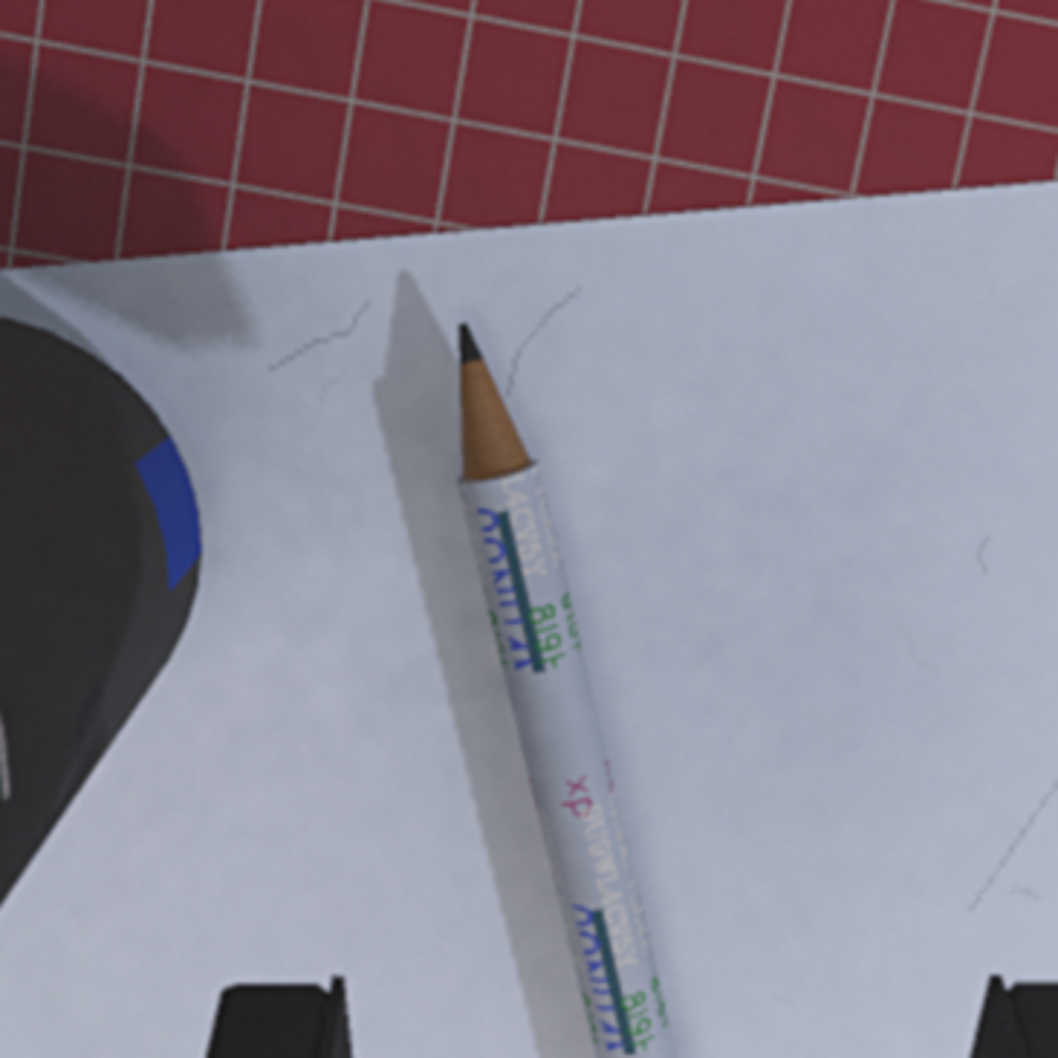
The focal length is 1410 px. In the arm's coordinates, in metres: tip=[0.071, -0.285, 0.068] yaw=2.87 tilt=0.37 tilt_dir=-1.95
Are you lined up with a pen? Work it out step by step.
Pen: pixel (565, 750)
Going straight down, the gripper lands at: (612, 786)
Gap right in the image ≈ -0.006 m
Gap up in the image ≈ 0.007 m
Image right, in the arm's axes = (cos(yaw), sin(yaw)) = (cos(2.87), sin(2.87)) = (-0.963, 0.268)
Image up, in the arm's axes = (-sin(yaw), cos(yaw)) = (-0.268, -0.963)
Move = gap right × image right + gap up × image up = -0.006 × (-0.963, 0.268) + 0.007 × (-0.268, -0.963) = (0.004, -0.008) m
New position = tip + move = (0.071, -0.285) + (0.004, -0.008) = (0.075, -0.293) m
Length of the move = √(0.004² + (-0.008)²) = 0.009 m
Lined up (within 0.02 m)? 0.009 < 0.02, so yes
